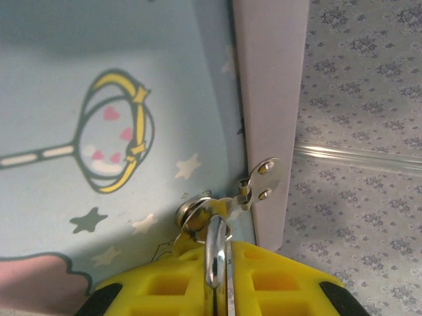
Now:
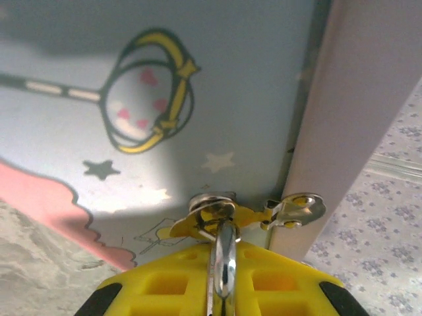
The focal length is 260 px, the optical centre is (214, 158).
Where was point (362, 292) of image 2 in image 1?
[364, 288]
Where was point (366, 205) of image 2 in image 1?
[361, 201]
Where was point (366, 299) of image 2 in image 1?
[369, 294]
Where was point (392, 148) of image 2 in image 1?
[380, 143]
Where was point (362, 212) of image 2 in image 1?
[358, 208]
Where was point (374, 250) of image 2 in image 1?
[372, 245]
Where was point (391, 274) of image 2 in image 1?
[391, 267]
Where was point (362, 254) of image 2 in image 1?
[361, 249]
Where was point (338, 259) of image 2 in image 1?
[338, 257]
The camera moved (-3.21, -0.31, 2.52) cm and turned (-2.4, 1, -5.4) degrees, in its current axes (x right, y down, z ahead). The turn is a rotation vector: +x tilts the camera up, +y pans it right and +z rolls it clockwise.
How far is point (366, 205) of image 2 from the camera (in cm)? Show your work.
Match in image 1: (361, 201)
Lens distortion: small
Without the rotation = (361, 201) rotated by (2.4, -1, 5.4) degrees = (350, 203)
Parallax in x = 350 - 366 = -16 px
Pixels from centre = 350 - 214 = 136 px
Depth = (focal length * move right - pixels from centre * move ahead) / parallax = (260 * (-3.21) - 136 * 2.52) / (-16) = (-834.6 - 342.72) / (-16) = -1177.32 / (-16) = 73.6 cm
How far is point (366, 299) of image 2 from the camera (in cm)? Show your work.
Match in image 1: (369, 294)
Lens distortion: small
Without the rotation = (369, 294) rotated by (2.4, -1, 5.4) degrees = (347, 292)
Parallax in x = 347 - 366 = -19 px
Pixels from centre = 347 - 214 = 133 px
Depth = (focal length * move right - pixels from centre * move ahead) / parallax = (260 * (-3.21) - 133 * 2.52) / (-19) = (-834.6 - 335.16) / (-19) = -1169.76 / (-19) = 61.6 cm
